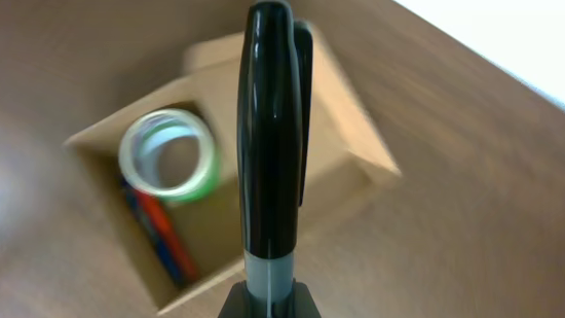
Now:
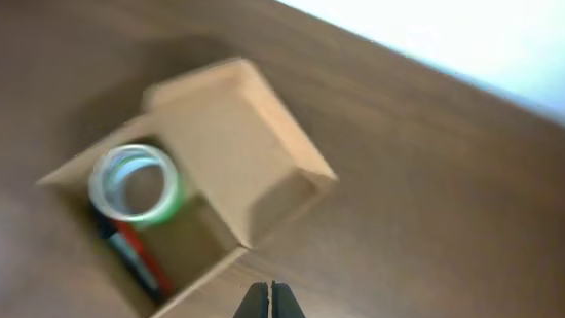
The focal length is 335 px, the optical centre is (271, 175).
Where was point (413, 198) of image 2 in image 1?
[476, 242]
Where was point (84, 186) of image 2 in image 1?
[115, 150]
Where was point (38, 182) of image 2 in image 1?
[68, 140]
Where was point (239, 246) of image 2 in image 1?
hidden
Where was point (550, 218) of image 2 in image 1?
out of view
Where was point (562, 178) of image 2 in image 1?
out of view
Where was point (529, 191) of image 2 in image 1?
out of view
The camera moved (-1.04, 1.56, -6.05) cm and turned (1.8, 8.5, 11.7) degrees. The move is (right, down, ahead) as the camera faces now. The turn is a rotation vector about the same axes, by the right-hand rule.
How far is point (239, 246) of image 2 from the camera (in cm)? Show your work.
Match in image 1: hidden, so can't triangulate
Depth: about 46.2 cm
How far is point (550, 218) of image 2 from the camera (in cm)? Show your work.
Match in image 1: out of view, so can't triangulate
Depth: about 54.4 cm
